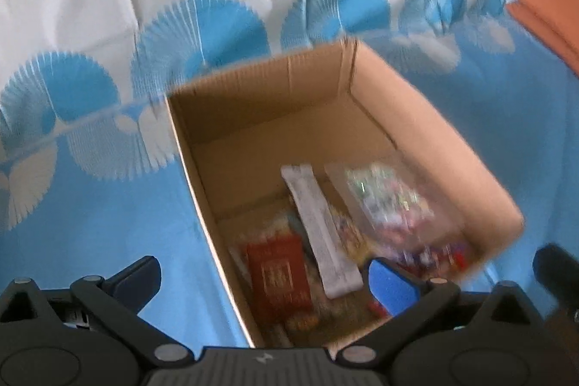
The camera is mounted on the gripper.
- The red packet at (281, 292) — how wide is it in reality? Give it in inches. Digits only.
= 2.2
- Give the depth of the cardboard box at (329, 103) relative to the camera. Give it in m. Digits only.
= 0.497
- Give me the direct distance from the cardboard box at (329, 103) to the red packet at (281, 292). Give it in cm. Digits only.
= 31.2
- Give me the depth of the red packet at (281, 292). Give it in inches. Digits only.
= 12.3
